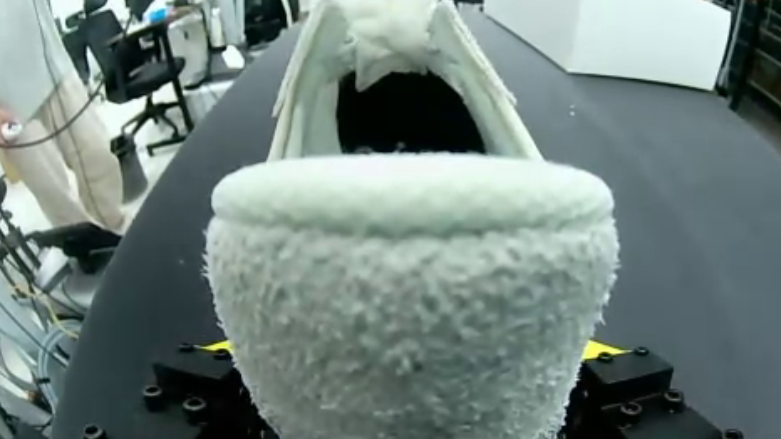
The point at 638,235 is 0 cm above the work surface.
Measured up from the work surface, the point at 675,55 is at 5 cm.
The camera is 13 cm above the work surface.
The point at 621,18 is 8 cm above the work surface.
